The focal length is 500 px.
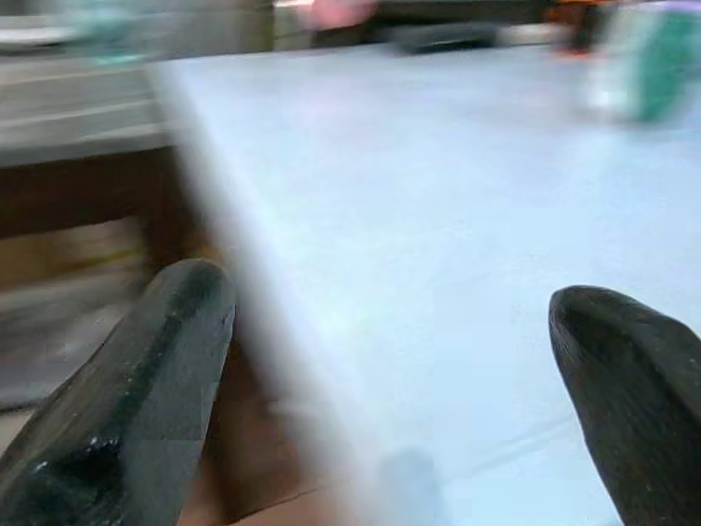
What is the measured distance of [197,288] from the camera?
0.086m

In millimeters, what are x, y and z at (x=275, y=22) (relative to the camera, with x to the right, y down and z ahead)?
(-130, -417, 854)

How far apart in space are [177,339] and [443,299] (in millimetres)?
174

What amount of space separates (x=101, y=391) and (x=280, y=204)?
0.884ft

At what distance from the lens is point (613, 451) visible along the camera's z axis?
77mm

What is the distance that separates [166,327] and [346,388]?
0.416 ft

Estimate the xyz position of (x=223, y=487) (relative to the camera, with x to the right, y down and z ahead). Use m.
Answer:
(-0.214, 0.379, 0.830)

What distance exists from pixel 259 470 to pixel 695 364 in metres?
0.868

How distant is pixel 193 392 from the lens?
0.078 meters

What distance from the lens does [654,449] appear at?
6.7cm

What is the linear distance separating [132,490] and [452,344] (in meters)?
0.161

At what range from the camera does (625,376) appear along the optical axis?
0.243 ft

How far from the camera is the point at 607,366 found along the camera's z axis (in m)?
0.079

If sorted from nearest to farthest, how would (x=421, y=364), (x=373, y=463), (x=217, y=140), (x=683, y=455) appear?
(x=683, y=455), (x=373, y=463), (x=421, y=364), (x=217, y=140)

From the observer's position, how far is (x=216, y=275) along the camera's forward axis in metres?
0.094

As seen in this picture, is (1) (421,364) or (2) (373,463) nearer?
(2) (373,463)

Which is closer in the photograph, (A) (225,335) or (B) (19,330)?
(A) (225,335)

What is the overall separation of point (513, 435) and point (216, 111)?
43.9 cm

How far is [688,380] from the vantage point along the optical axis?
0.065m

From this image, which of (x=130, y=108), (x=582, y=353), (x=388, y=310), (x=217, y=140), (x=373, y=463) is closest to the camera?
(x=582, y=353)

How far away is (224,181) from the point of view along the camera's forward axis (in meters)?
0.361

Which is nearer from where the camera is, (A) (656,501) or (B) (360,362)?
(A) (656,501)

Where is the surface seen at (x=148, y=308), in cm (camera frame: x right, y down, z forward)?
(-3.1, 0.7, 7.7)
